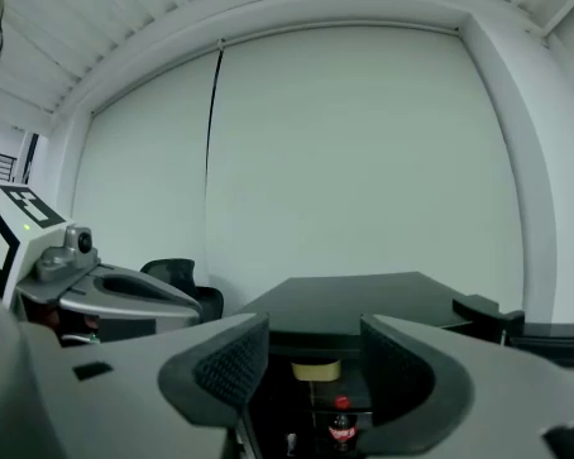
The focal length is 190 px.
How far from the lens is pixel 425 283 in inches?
13.53

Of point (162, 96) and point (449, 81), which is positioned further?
point (162, 96)

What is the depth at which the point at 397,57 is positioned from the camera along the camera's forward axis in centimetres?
79.1

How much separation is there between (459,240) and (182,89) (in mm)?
1982

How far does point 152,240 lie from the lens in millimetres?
1112

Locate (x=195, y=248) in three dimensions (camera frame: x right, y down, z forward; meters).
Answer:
(-0.511, 0.107, 1.026)

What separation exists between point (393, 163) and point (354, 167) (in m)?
0.196

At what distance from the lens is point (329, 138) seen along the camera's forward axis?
0.867 meters

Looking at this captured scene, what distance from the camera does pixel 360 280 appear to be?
0.470 meters

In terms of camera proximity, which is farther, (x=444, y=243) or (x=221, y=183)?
(x=221, y=183)

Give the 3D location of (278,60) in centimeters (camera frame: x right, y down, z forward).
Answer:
(-8.0, -105.8, 95.6)

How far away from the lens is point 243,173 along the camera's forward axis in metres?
0.962

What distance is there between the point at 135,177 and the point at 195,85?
77.3 cm

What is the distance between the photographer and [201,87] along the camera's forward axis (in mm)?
1081

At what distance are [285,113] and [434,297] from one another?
1033mm

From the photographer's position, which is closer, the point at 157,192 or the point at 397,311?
the point at 397,311

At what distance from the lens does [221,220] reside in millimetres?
981

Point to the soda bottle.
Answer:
[340,422]
